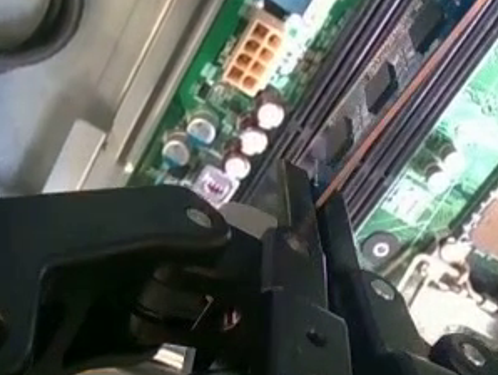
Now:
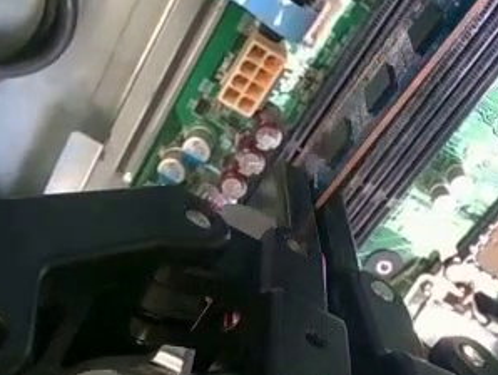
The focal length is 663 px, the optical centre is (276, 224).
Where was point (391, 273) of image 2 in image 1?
[388, 256]
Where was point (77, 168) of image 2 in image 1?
[80, 158]
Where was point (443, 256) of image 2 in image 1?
[438, 236]
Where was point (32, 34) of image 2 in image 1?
[38, 24]
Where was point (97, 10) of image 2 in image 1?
[102, 2]
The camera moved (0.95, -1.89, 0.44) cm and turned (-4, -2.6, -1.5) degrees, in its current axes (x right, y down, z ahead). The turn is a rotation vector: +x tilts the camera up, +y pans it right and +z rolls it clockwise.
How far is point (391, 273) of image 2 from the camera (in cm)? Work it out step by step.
Match in image 1: (388, 256)
Lens distortion: small
With the camera's turn undone = (388, 256) rotated by (4, 2.6, 1.5) degrees = (419, 213)
Parallax in y = 213 - 273 = -60 px
Pixels from centre = 213 - 224 = -11 px
Depth = (focal length * move down - pixels from centre * move ahead) / parallax = (663 * (-1.89) - (-11) * 0.44) / (-60) = (-1253.07 - (-4.84)) / (-60) = -1248.23 / (-60) = 20.8 cm
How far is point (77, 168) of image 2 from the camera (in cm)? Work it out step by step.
Match in image 1: (80, 158)
Lens distortion: small
With the camera's turn undone = (80, 158) rotated by (4, 2.6, 1.5) degrees = (113, 107)
Parallax in y = 107 - 168 = -61 px
Pixels from centre = 107 - 224 = -117 px
Depth = (focal length * move down - pixels from centre * move ahead) / parallax = (663 * (-1.89) - (-117) * 0.44) / (-61) = (-1253.07 - (-51.48)) / (-61) = -1201.59 / (-61) = 19.7 cm
